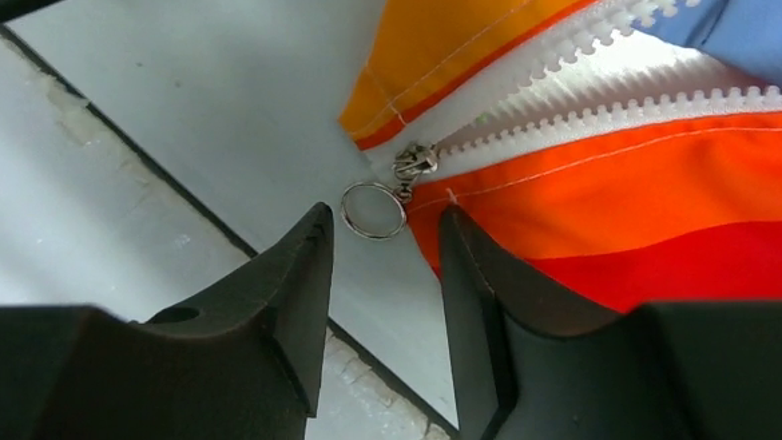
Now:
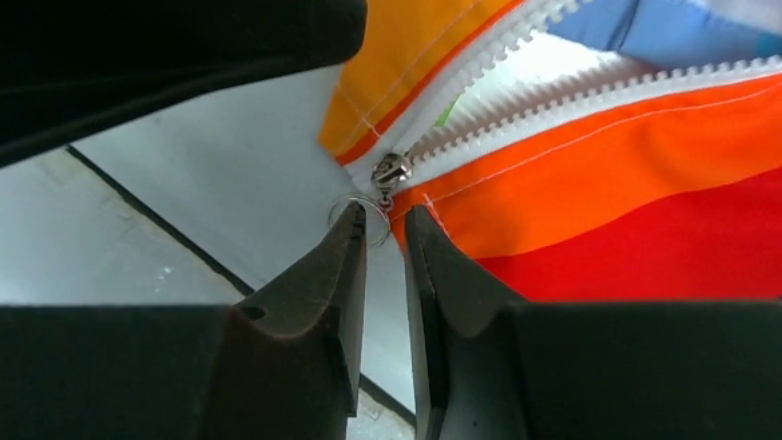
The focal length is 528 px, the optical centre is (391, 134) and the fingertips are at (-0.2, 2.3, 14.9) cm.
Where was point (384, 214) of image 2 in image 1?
[401, 205]
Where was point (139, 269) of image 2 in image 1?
[156, 236]
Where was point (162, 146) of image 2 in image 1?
[180, 108]
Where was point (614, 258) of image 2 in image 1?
[655, 282]
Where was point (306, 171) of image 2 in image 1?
[323, 151]
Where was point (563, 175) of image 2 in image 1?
[605, 187]
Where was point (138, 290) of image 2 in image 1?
[154, 258]
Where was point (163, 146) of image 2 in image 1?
[181, 108]
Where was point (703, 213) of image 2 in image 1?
[769, 247]
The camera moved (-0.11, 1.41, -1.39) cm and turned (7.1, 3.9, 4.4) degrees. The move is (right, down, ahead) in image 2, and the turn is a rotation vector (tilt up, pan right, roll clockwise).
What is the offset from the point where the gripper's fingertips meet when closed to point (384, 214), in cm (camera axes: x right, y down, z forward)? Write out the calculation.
Match in image 1: (401, 205)
Lens distortion: small
Without the rotation = (401, 205) rotated by (-7.1, -3.9, -4.4) degrees = (373, 274)
Shift in y = 274 - 214 = 60 px
Pixels from centre = 274 - 134 = 140 px
Depth = (focal length * move down - pixels from centre * move ahead) / shift = (528 * 1.41 - 140 * (-1.39)) / 60 = (744.48 - (-194.6)) / 60 = 939.08 / 60 = 15.7 cm
Right of the camera = (x - centre x) * depth / focal length = (384 - 391) * 15.7 / 528 = -0.2 cm
Down from the camera = (y - centre y) * depth / focal length = (214 - 134) * 15.7 / 528 = 2.4 cm
From the fingertips = (right, down, depth) - fingertips = (-0.2, 2.4, 15.7) - (-0.2, 2.3, 14.9) = (0.0, 0.1, 0.8) cm
Between the fingers? maybe
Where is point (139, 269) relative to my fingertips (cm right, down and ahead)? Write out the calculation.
Match in image 1: (156, 236)
Lens distortion: small
Without the rotation = (156, 236) rotated by (-7.1, -3.9, -4.4) degrees = (114, 331)
Shift in y = 331 - 269 = 62 px
Pixels from centre = 331 - 134 = 197 px
Depth = (focal length * move down - pixels from centre * move ahead) / shift = (528 * 1.41 - 197 * (-1.39)) / 62 = (744.48 - (-273.83)) / 62 = 1018.31 / 62 = 16.4 cm
Right of the camera = (x - centre x) * depth / focal length = (139 - 391) * 16.4 / 528 = -7.8 cm
Down from the camera = (y - centre y) * depth / focal length = (269 - 134) * 16.4 / 528 = 4.2 cm
From the fingertips = (right, down, depth) - fingertips = (-7.8, 4.2, 16.4) - (-0.2, 2.3, 14.9) = (-7.6, 1.9, 1.5) cm
Between the fingers? no
